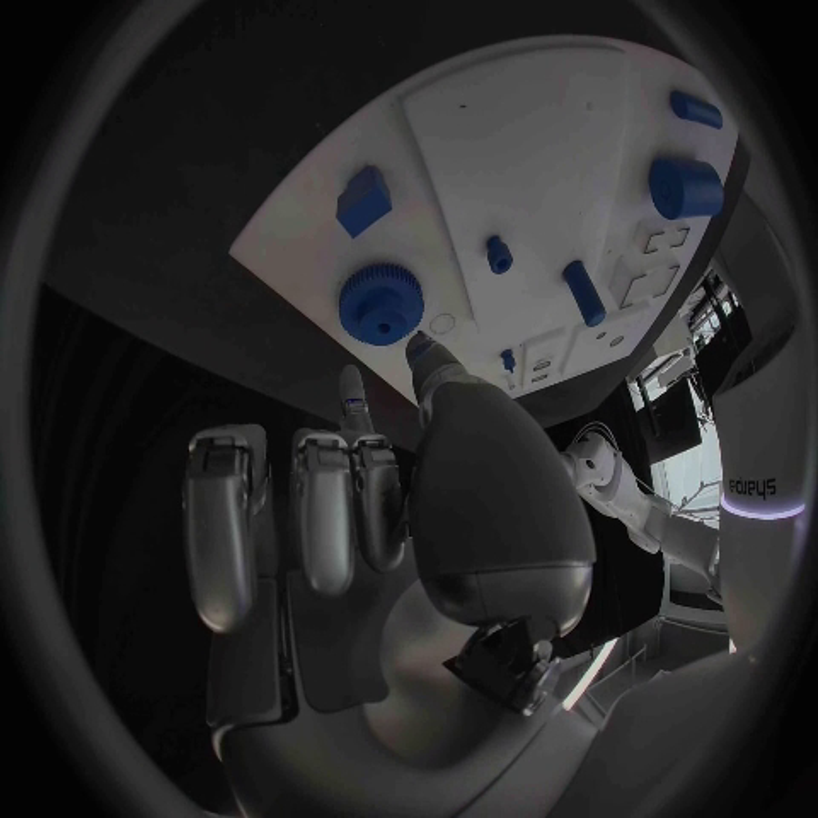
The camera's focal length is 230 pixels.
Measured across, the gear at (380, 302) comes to 2.3 in.
